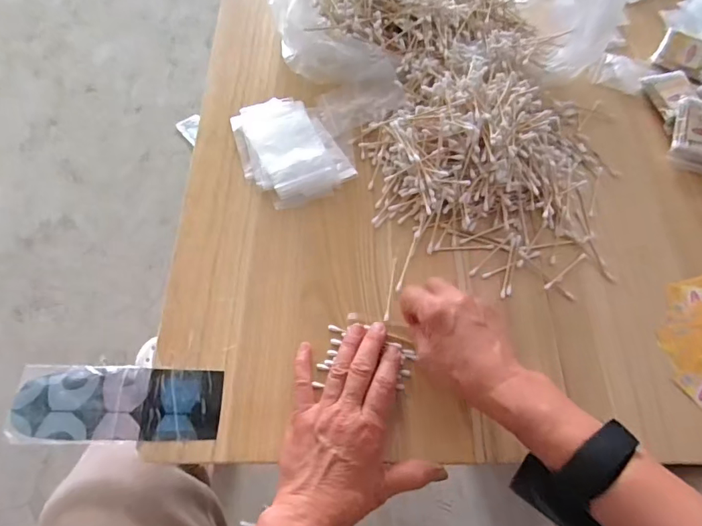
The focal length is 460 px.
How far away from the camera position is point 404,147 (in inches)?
19.79

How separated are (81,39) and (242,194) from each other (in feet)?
3.73

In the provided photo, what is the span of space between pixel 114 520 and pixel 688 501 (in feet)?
1.35

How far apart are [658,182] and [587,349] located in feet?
0.82

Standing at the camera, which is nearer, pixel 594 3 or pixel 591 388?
pixel 591 388

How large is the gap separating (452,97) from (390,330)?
0.877 feet

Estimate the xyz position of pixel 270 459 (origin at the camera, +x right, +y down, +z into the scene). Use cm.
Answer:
(-6.9, 16.8, 39.7)

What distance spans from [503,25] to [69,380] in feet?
2.22

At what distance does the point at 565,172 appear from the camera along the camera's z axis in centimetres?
52.7

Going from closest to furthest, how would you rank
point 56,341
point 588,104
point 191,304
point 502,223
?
point 191,304
point 502,223
point 588,104
point 56,341

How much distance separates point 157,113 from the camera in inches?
47.78

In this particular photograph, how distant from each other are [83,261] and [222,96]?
2.124ft

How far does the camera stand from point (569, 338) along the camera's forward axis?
1.502 feet

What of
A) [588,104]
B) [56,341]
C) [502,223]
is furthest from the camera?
[56,341]

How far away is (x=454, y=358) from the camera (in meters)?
0.36

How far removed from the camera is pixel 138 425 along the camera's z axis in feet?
1.33

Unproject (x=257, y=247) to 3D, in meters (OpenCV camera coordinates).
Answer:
(-0.098, -0.017, 0.488)

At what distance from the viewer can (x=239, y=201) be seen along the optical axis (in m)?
0.52

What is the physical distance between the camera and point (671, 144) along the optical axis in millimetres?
559

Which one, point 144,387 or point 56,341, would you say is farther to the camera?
point 56,341

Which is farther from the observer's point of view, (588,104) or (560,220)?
(588,104)

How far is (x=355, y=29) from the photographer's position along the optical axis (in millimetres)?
571

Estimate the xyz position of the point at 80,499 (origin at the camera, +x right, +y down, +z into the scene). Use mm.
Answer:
(-225, 197, 386)
